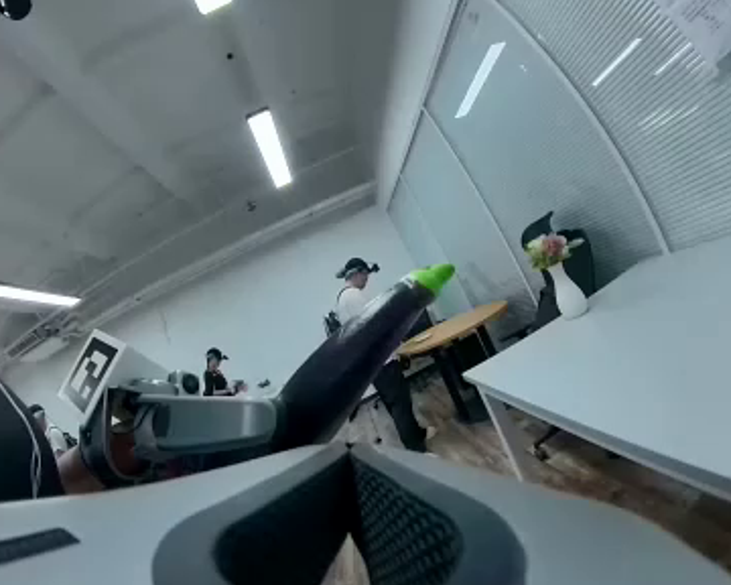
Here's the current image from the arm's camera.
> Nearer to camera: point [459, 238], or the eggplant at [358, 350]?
The eggplant at [358, 350] is the nearer one.
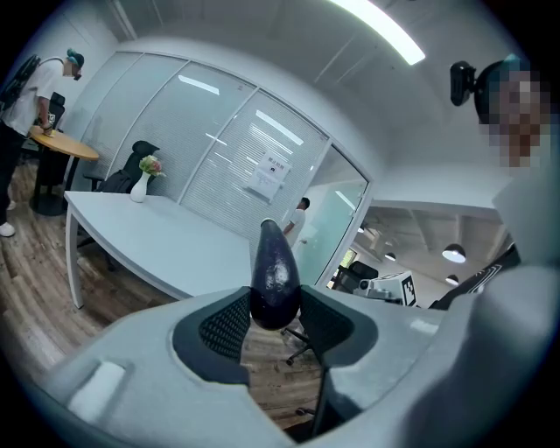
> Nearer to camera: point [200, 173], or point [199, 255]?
Point [199, 255] is the nearer one.
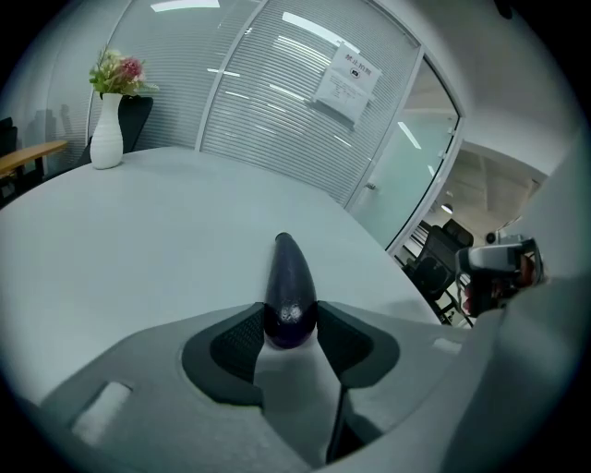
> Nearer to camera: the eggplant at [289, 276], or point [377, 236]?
The eggplant at [289, 276] is the nearer one.
